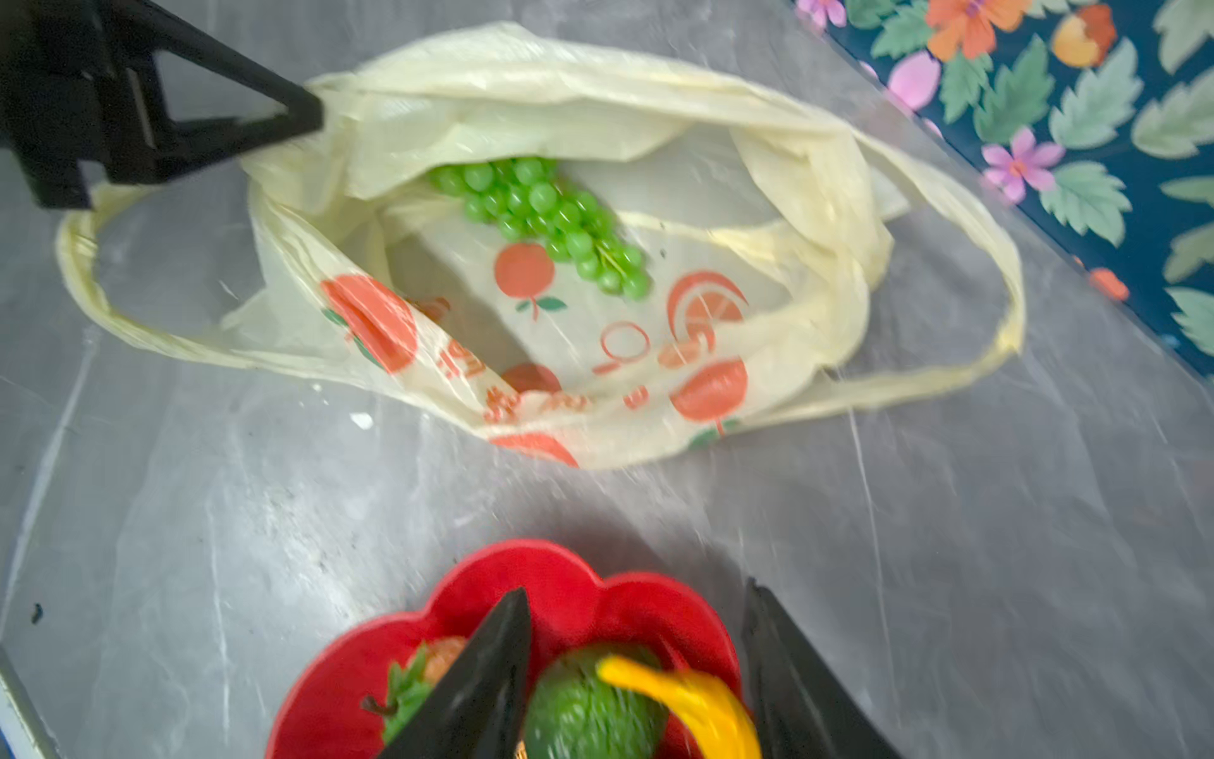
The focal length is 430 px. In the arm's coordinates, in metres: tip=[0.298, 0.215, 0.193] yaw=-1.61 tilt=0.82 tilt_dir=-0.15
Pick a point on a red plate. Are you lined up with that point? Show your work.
Red plate: at (558, 571)
Where the gripper would land, going straight down: (592, 559)
Offset right in the image: about -0.019 m
Offset up in the image: about -0.004 m
Image right, in the arm's axes = (cos(yaw), sin(yaw)) = (cos(-1.61), sin(-1.61)) = (-0.039, -0.999)
Image up, in the arm's axes = (-sin(yaw), cos(yaw)) = (0.999, -0.039)
Move = offset right * image right + offset up * image up = -0.019 * (-0.039, -0.999) + (-0.004) * (0.999, -0.039) = (-0.003, 0.019) m
New position = tip + move = (0.298, 0.215) + (-0.003, 0.019) = (0.295, 0.234) m
Distance to move = sqrt((-0.003)^2 + 0.019^2) = 0.019 m
Lined up (within 0.02 m)? 0.019 < 0.02, so yes
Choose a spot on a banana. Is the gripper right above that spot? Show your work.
Banana: at (683, 703)
Where the gripper would land, going straight down: (592, 559)
Offset right in the image: about 0.040 m
Offset up in the image: about -0.054 m
Image right, in the arm's axes = (cos(yaw), sin(yaw)) = (cos(-1.61), sin(-1.61)) = (-0.039, -0.999)
Image up, in the arm's axes = (-sin(yaw), cos(yaw)) = (0.999, -0.039)
Move = offset right * image right + offset up * image up = 0.040 * (-0.039, -0.999) + (-0.054) * (0.999, -0.039) = (-0.056, -0.038) m
New position = tip + move = (0.298, 0.215) + (-0.056, -0.038) = (0.242, 0.177) m
Distance to move = sqrt((-0.056)^2 + (-0.038)^2) = 0.068 m
Lined up (within 0.02 m)? 0.068 >= 0.02, so no
